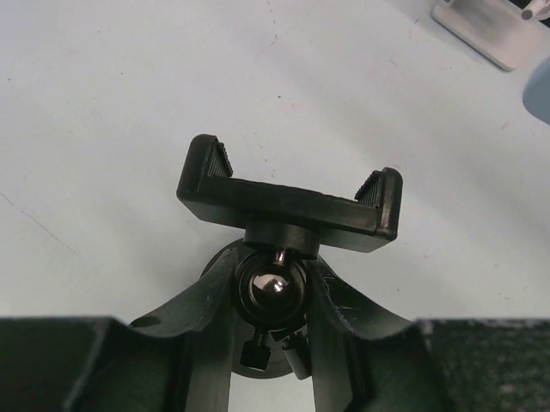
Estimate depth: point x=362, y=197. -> Point x=362, y=197 sits 12.3 centimetres from the camera.
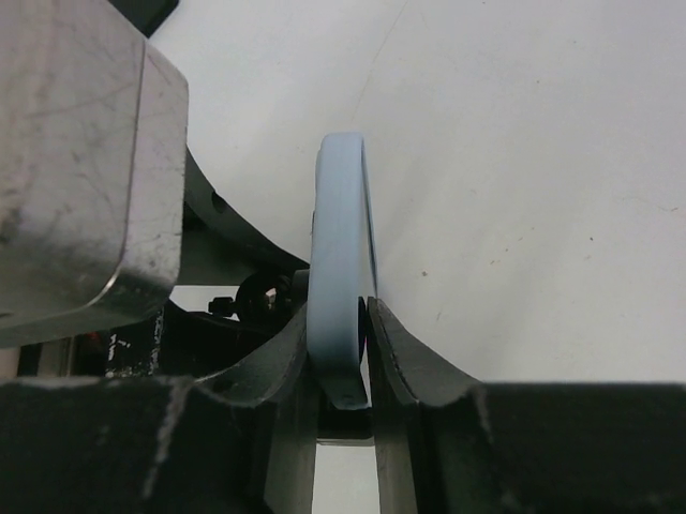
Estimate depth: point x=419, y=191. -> Point x=419, y=191 sits 37.3 centimetres from the camera.
